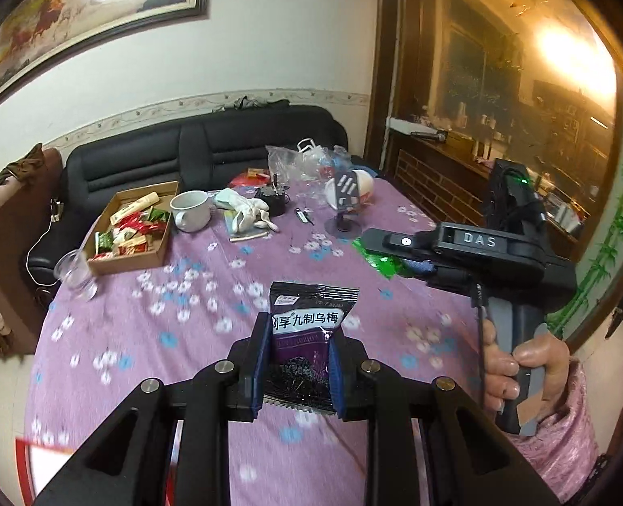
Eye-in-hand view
am i right that pixel <365, 80> is further from camera than pixel <404, 249>
yes
Estimate the camera's range to pixel <149, 370>. Tell me briefly.
25.2 centimeters, roughly.
What's the length of the vector from pixel <441, 122> to pixel <204, 285>? Tell me briefly.
Somewhere around 152.0 centimeters.
is pixel <448, 219> closer than 78 centimeters to the camera
no
Is pixel <204, 285> more in the foreground than pixel <393, 152>?
yes
Give an estimate of the distance between pixel <448, 219> and pixel <404, 249>. Tell me briefly.
Roughly 107.0 centimeters in a straight line.
What's the camera depth reading for pixel <441, 122>? Tell me briefly.
120.2 centimeters or so.
